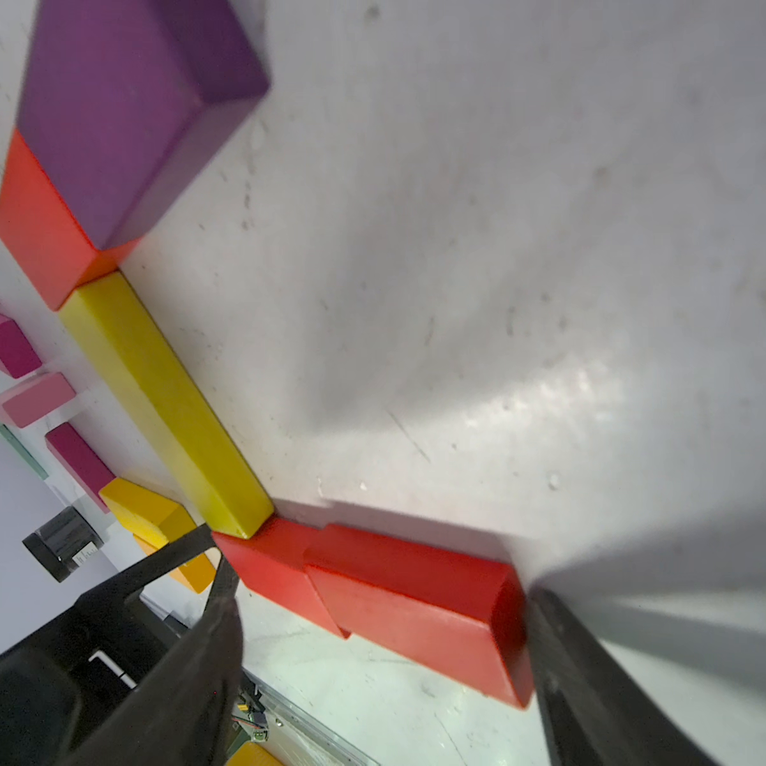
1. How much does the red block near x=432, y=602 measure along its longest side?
roughly 6.1 cm
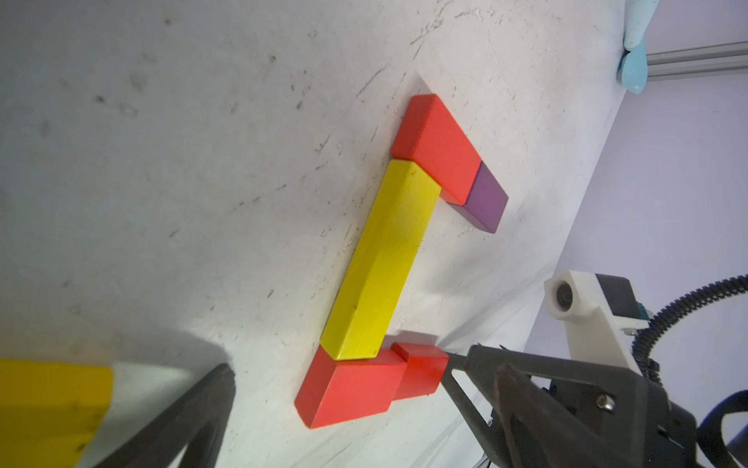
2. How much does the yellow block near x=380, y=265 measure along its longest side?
roughly 8.8 cm
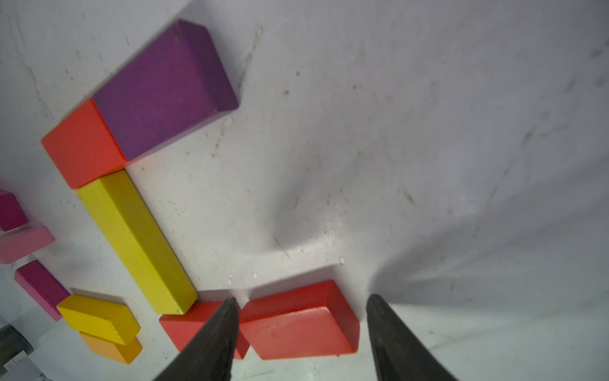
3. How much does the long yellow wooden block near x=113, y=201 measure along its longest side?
roughly 8.8 cm
